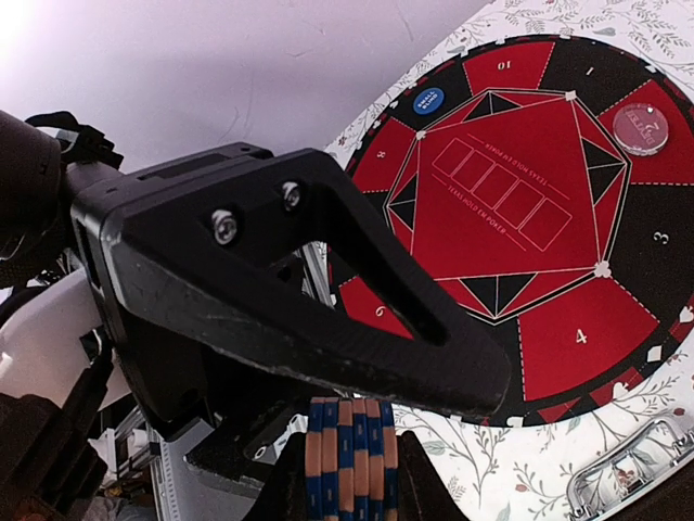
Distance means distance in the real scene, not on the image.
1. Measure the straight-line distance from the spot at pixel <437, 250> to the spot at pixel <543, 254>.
4.6 inches
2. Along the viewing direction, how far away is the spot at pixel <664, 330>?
8.6 inches
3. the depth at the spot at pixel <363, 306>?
16.9 inches
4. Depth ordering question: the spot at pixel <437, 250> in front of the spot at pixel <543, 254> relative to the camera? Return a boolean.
False
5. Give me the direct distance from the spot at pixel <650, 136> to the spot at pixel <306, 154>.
13.9 inches
